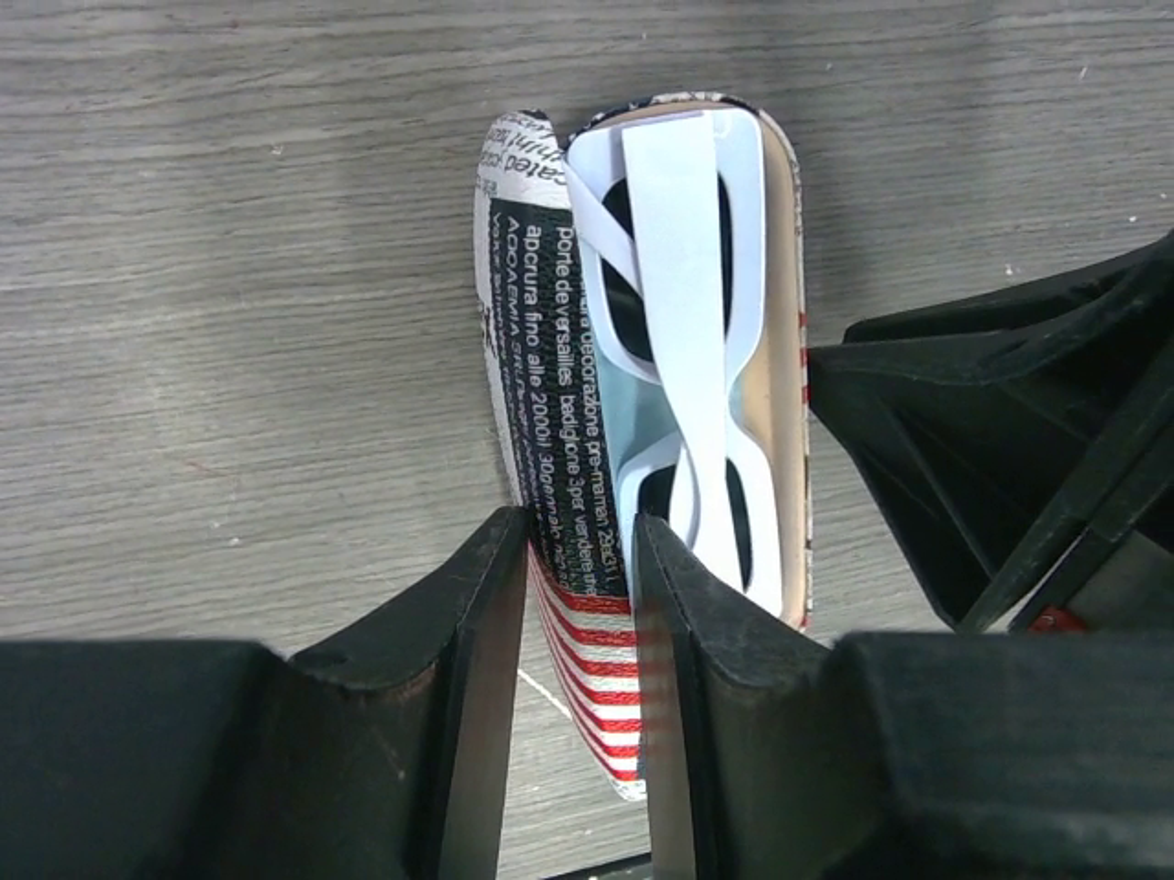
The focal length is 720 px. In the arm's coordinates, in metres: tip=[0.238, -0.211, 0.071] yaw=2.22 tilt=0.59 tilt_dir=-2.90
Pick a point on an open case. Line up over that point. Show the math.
Open case: at (534, 330)
Spot straight below the gripper: (576, 524)
Gap right in the picture ~ -0.007 m
Gap up in the picture ~ 0.040 m
Picture right, in the arm's axes = (cos(yaw), sin(yaw)) = (cos(2.22), sin(2.22)) = (-0.605, 0.797)
Picture up, in the arm's axes = (-sin(yaw), cos(yaw)) = (-0.797, -0.605)
Move = gap right * picture right + gap up * picture up = -0.007 * (-0.605, 0.797) + 0.040 * (-0.797, -0.605) = (-0.028, -0.030) m
Target = tip + move = (0.238, -0.211) + (-0.028, -0.030) = (0.210, -0.241) m
Distance to move = sqrt((-0.028)**2 + (-0.030)**2) = 0.041 m
Lined up to begin with (within 0.02 m)? 0.041 >= 0.02, so no
